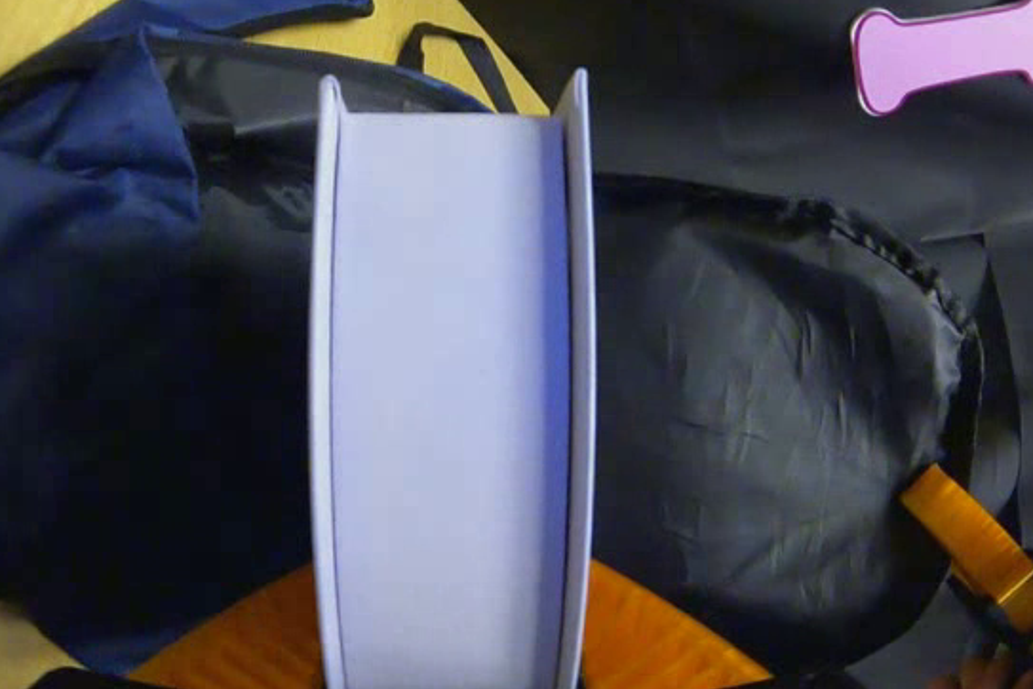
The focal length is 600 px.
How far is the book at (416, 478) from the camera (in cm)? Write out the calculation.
Real span: about 4.4 cm
Edge pixels: (312, 478), (594, 478)
Span in the image = 594 - 312 = 282 px
Depth = focal length * real span / span in the image = 600 * 4.4 / 282 = 9.4 cm
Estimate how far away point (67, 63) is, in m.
0.145
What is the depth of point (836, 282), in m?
0.196
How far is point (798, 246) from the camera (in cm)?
20.0
